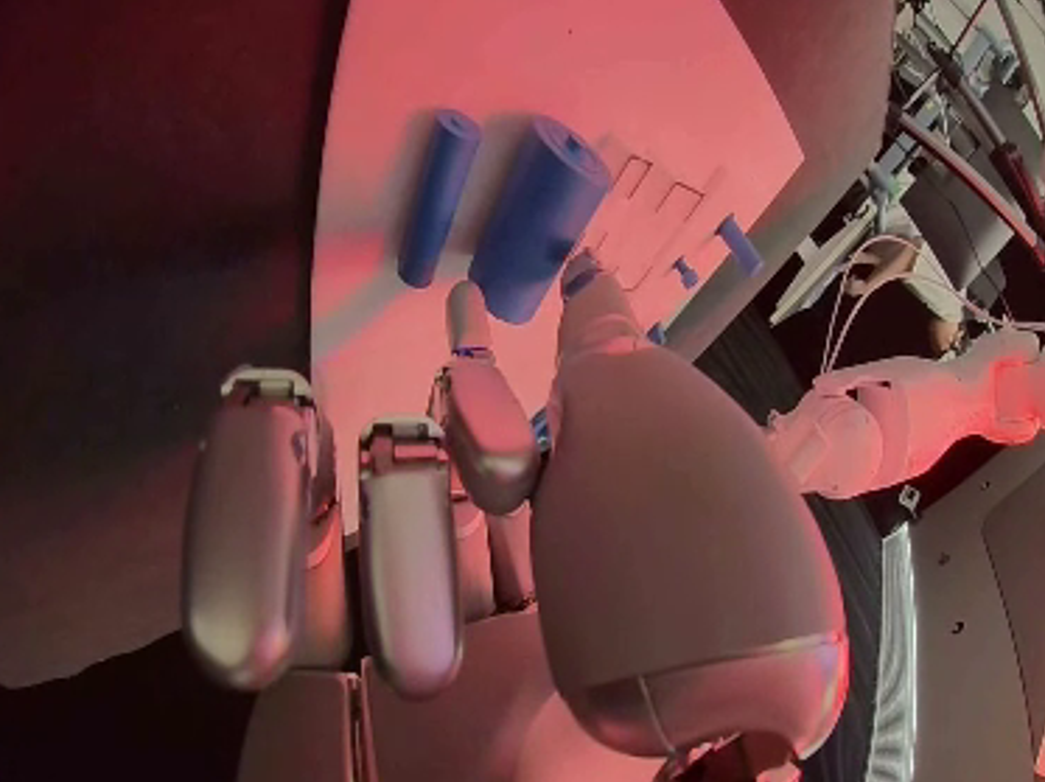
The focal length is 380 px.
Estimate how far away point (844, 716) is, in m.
1.15
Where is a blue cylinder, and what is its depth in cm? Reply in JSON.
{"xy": [556, 186], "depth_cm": 11.4}
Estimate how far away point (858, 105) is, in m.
0.28
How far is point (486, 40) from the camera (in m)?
0.09
